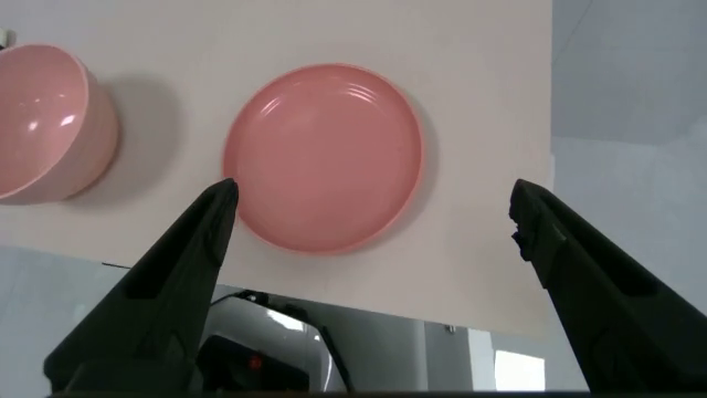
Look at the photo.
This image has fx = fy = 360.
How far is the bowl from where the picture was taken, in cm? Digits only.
36
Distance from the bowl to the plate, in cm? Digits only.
28
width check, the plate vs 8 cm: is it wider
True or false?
true
